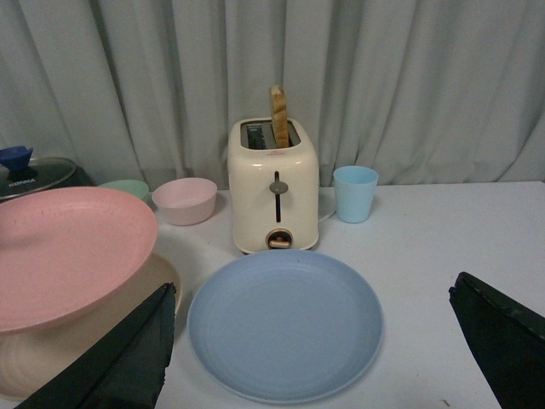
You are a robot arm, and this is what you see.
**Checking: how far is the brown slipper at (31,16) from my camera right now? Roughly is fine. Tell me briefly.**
I can't spot any brown slipper.

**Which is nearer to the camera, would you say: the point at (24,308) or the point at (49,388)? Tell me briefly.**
Pretty sure it's the point at (49,388).

